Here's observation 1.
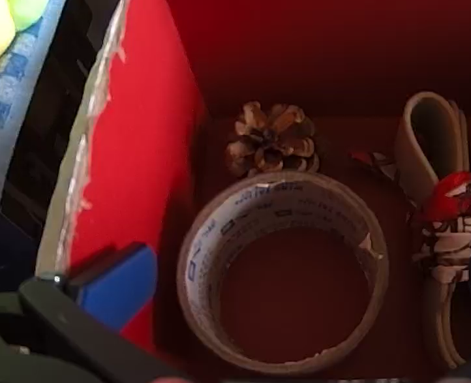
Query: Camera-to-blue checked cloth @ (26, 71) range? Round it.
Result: approximately 14 inches
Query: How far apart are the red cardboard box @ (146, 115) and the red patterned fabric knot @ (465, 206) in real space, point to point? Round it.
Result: approximately 5 inches
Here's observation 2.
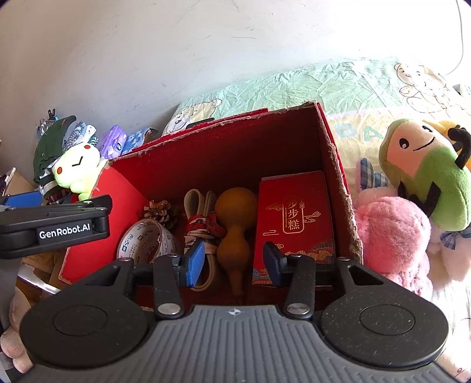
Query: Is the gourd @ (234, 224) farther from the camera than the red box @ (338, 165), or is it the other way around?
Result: the gourd
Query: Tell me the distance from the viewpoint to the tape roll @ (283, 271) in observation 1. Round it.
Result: approximately 10 inches
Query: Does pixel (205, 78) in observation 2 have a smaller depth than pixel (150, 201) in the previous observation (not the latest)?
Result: no
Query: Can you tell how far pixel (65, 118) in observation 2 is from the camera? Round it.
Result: approximately 22 inches
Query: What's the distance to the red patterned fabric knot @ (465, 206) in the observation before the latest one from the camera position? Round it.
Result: approximately 7 inches
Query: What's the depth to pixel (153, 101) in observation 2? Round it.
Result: approximately 26 inches
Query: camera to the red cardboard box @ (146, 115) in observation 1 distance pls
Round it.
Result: approximately 7 inches
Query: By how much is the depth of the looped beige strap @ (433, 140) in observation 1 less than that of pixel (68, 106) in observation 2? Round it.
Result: 18 inches
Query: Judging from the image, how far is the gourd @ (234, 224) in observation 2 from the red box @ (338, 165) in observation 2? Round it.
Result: approximately 6 inches
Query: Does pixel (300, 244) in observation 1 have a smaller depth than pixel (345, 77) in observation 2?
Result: yes
